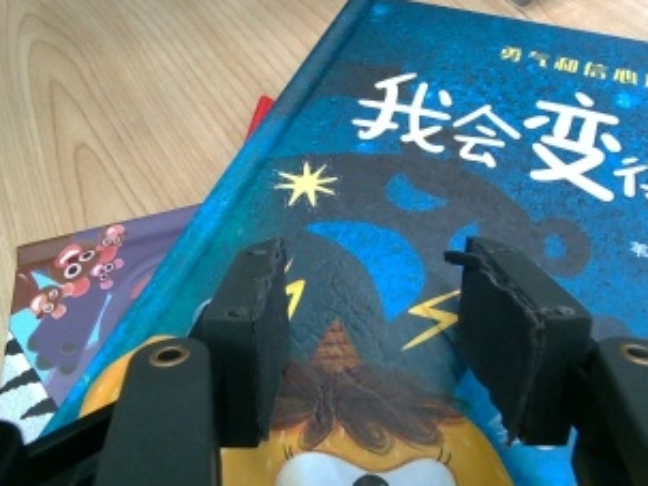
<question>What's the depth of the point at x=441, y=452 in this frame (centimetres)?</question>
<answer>Approximately 9.4 cm</answer>
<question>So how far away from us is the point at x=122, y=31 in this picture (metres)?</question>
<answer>Approximately 0.241 m</answer>
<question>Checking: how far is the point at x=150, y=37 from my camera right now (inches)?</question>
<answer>Approximately 9.2 in</answer>
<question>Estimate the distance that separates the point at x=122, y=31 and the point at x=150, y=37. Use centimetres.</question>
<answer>Approximately 1.8 cm</answer>
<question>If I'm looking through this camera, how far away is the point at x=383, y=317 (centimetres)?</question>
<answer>Approximately 11.1 cm</answer>
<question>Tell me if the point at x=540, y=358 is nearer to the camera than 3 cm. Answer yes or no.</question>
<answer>No</answer>
